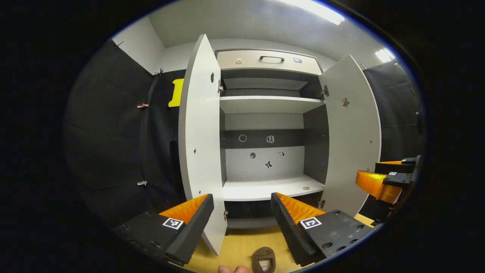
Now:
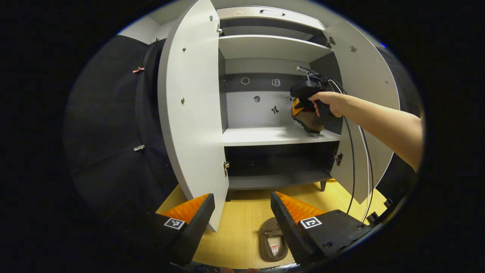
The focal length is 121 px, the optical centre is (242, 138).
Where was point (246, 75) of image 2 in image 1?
[244, 132]
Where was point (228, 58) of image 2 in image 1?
[227, 112]
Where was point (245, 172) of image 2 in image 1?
[242, 216]
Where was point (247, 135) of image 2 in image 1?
[243, 191]
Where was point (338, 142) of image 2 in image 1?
[321, 192]
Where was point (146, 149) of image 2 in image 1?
[149, 186]
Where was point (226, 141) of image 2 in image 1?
[225, 196]
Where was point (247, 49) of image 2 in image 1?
[245, 108]
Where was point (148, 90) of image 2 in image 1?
[152, 130]
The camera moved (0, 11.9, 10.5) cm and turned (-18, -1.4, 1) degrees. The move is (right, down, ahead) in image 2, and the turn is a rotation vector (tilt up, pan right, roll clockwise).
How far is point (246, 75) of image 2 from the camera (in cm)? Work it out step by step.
Same point in image 1: (244, 132)
Lens distortion: too large to triangulate
Depth by eye ≈ 56.7 cm
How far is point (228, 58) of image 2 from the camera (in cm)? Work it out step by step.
Same point in image 1: (227, 112)
Lens distortion: too large to triangulate
Depth by eye ≈ 52.8 cm
